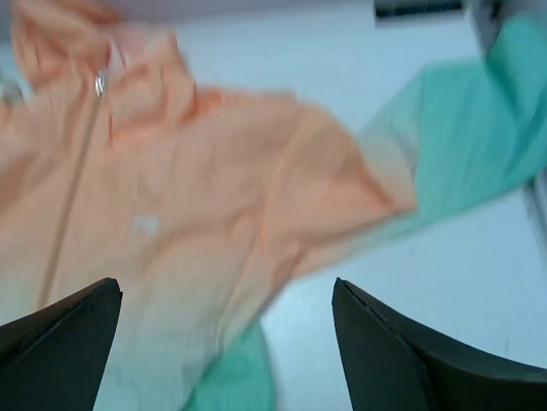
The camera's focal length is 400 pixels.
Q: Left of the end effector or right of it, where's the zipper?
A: left
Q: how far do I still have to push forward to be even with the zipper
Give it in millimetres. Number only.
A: 379
